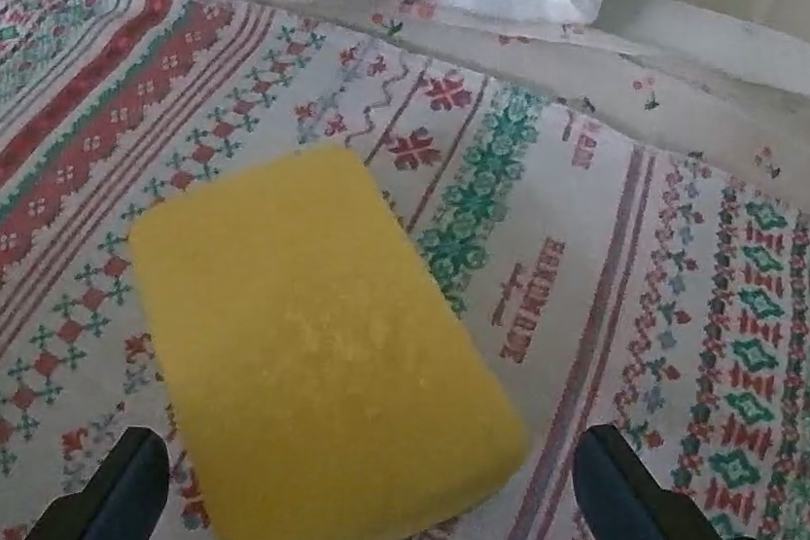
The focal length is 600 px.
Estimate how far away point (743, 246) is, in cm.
16.2
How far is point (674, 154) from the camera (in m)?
0.180
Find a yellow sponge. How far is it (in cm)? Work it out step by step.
Location: (316, 354)
Edges: (171, 414), (450, 305)
Span in the image = √((450 - 171)² + (414 - 305)²) = 300 px
Actual span ≈ 5.8 cm
Depth = focal length · actual span / span in the image = 600 · 5.8 / 300 = 11.6 cm
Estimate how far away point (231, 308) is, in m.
0.117
